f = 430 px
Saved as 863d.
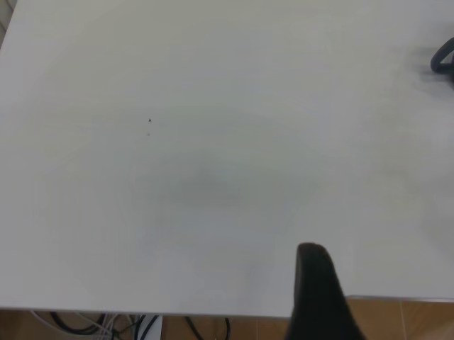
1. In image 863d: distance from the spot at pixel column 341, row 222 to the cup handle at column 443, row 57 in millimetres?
252
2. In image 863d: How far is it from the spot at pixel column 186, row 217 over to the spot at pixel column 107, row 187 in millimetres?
102
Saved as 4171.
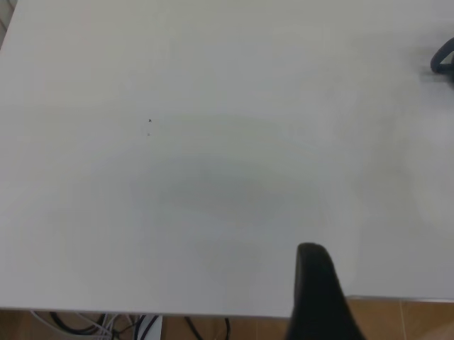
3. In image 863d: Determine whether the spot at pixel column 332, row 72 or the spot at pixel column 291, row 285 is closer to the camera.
spot at pixel column 291, row 285
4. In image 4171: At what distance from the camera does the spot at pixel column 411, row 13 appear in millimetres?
636
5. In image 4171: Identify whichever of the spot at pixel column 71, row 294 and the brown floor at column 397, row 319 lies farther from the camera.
brown floor at column 397, row 319
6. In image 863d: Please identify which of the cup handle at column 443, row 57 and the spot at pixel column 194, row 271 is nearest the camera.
spot at pixel column 194, row 271
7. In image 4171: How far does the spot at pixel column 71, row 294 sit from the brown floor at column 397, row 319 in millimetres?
1190
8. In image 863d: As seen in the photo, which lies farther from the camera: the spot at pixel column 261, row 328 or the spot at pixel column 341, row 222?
spot at pixel column 261, row 328
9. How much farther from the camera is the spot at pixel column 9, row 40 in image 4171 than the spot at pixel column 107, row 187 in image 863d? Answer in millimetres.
98
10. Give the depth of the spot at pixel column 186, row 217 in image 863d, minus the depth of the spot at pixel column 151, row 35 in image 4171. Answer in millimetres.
-118
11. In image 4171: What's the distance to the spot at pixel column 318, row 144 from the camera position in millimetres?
541
